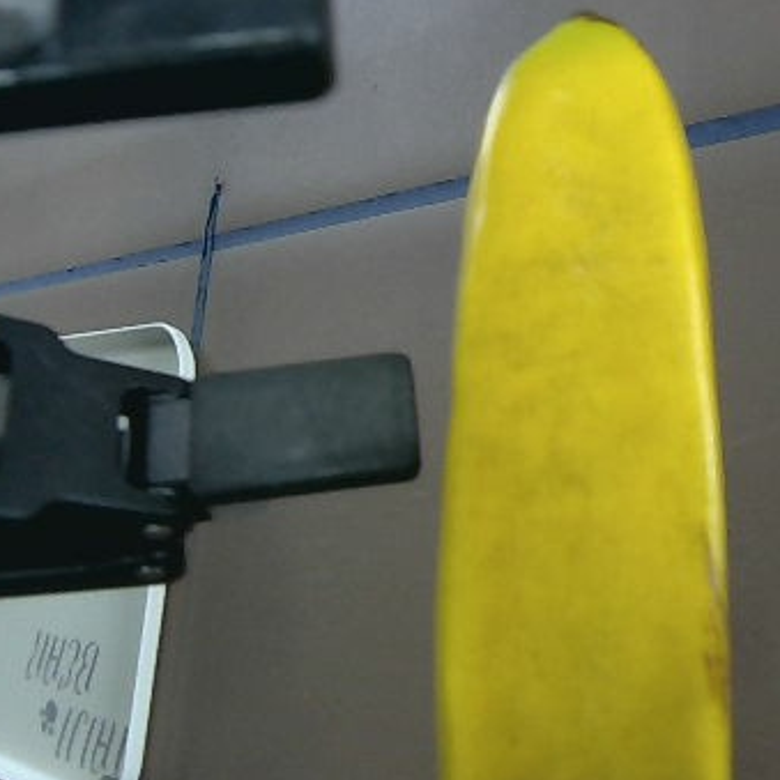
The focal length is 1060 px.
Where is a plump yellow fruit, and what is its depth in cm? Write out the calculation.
Pixel: (583, 590)
Edges: (449, 439), (719, 439)
Size in the image = 719 - 449 = 270 px
Actual size ≈ 3.2 cm
Distance from the camera = focal length · actual size / size in the image = 1060 · 3.2 / 270 = 12.6 cm
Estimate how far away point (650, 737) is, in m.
0.113
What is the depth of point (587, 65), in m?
0.142
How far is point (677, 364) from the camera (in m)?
0.123
